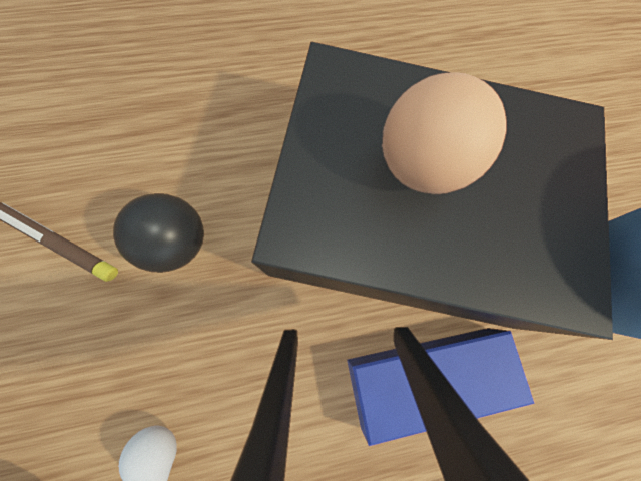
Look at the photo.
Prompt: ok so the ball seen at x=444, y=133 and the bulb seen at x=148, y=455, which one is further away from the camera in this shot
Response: bulb

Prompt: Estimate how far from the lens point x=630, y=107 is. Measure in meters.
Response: 0.216

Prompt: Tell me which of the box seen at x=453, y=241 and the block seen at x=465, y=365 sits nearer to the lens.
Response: box

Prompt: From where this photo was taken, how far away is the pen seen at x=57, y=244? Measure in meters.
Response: 0.160

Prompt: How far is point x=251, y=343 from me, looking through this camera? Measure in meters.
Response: 0.162

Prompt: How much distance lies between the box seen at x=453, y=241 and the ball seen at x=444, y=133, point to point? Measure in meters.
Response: 0.051

